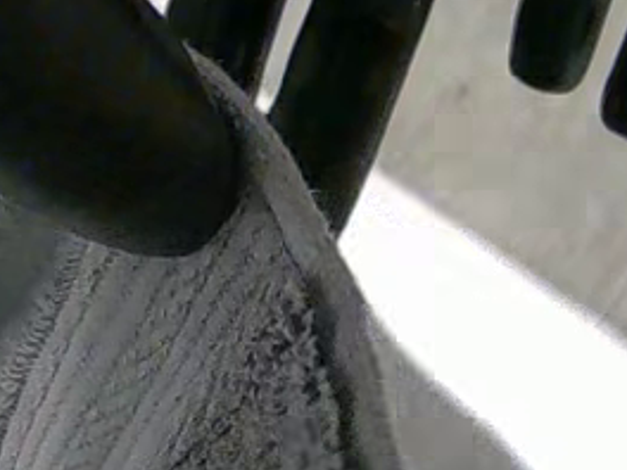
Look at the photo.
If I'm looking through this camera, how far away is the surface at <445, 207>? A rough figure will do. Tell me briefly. That's 834 mm.
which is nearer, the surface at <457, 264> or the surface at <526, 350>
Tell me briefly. The surface at <526, 350>.
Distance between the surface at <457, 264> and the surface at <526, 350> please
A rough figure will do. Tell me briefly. My estimate is 119 mm.
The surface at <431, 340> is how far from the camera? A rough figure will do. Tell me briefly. 605 mm.
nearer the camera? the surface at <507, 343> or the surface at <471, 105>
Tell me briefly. The nearer one is the surface at <507, 343>.
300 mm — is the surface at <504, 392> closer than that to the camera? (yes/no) no
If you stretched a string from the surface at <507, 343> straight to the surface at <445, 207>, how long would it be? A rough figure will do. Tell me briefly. They're about 224 mm apart.
